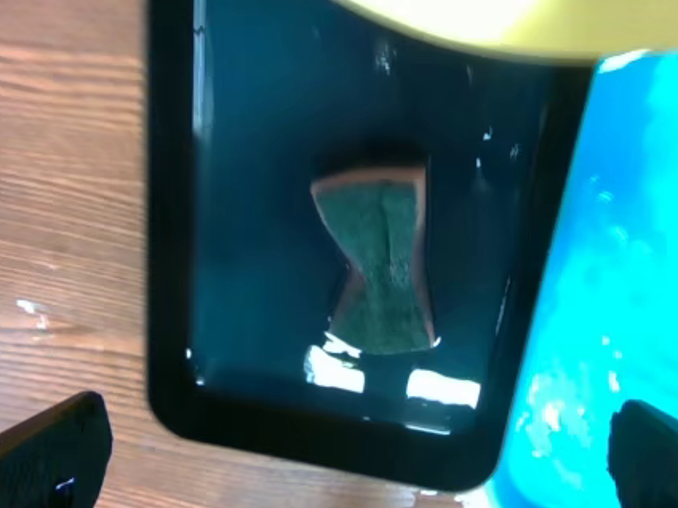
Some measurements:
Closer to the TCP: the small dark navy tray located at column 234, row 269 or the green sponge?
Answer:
the green sponge
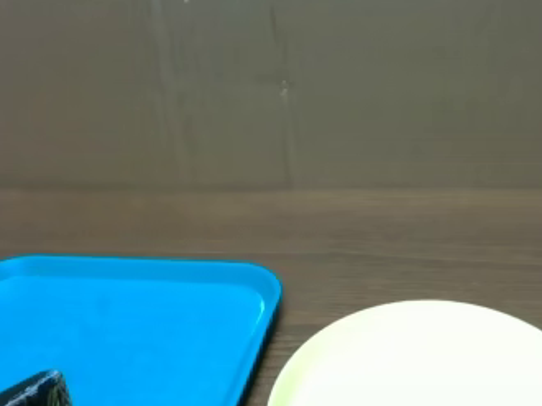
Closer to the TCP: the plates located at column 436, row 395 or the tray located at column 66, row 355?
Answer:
the plates
